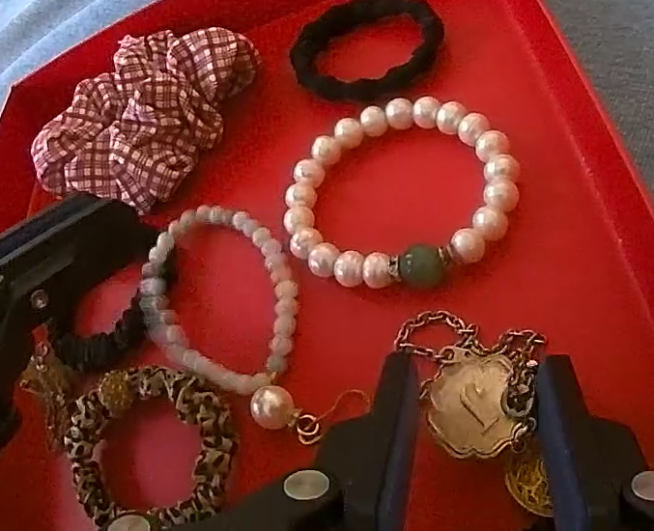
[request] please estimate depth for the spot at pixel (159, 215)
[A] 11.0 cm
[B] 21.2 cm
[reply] B
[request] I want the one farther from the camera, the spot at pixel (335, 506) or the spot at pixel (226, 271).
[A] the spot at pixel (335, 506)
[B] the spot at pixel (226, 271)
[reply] B
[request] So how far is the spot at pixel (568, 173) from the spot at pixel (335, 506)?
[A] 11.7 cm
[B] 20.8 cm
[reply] A
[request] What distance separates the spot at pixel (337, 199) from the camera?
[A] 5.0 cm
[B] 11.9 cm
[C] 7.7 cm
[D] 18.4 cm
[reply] D
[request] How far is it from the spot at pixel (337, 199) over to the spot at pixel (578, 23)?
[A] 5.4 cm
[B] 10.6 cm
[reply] B
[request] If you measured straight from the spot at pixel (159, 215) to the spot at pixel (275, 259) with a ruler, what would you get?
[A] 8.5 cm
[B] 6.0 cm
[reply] B
